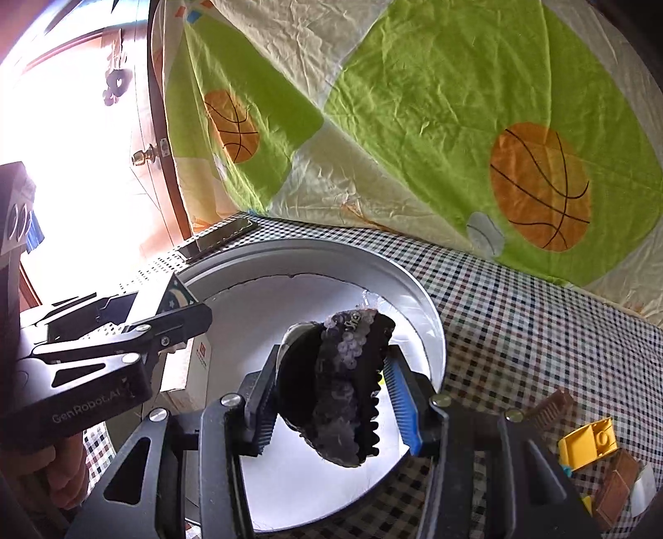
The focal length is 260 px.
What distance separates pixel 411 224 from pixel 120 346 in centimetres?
37.8

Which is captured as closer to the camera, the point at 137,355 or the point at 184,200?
the point at 137,355

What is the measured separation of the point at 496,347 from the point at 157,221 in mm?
971

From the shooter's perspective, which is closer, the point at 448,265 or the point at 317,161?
the point at 448,265

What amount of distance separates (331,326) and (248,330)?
0.552 feet

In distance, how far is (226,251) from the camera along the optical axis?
264 mm

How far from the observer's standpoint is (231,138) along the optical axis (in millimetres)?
394

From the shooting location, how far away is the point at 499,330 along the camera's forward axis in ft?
0.744

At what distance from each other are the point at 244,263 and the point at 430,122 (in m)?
0.278

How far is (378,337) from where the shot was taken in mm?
108

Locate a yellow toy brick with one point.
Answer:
[589,444]

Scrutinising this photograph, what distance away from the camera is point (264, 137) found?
1.245ft

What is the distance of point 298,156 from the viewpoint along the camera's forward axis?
38.1cm

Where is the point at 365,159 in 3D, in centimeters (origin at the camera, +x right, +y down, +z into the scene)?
(4.4, -18.2, 33.5)

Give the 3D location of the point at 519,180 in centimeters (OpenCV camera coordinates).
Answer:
(22.0, -12.5, 22.4)

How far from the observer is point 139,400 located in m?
0.067

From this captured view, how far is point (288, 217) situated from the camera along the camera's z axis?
1.465 ft

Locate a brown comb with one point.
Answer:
(551, 411)

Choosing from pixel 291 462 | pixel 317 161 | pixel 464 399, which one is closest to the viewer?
pixel 291 462
